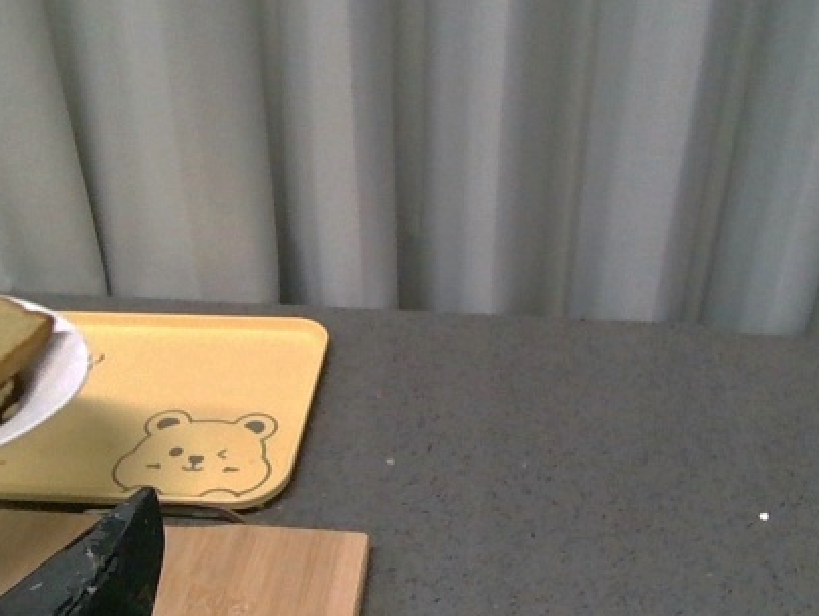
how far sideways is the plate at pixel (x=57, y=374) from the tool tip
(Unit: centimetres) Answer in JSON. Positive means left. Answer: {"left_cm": 20.2}
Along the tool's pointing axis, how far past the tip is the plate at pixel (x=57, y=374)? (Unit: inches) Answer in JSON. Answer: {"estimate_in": 11.4}
